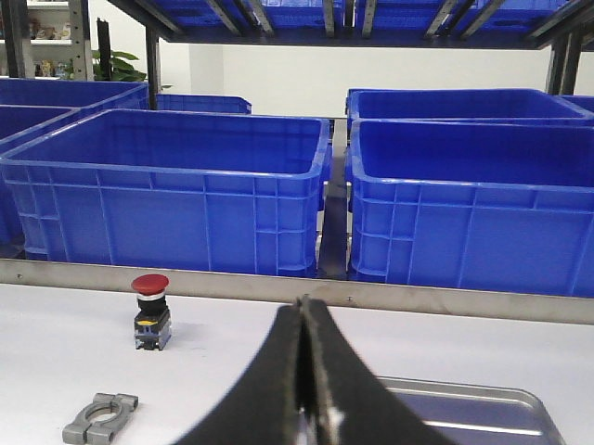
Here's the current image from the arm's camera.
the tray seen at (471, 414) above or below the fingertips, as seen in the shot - Below
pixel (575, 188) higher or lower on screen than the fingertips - Higher
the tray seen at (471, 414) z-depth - 41 centimetres
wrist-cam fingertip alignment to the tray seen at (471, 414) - Right: 15 centimetres, down: 24 centimetres
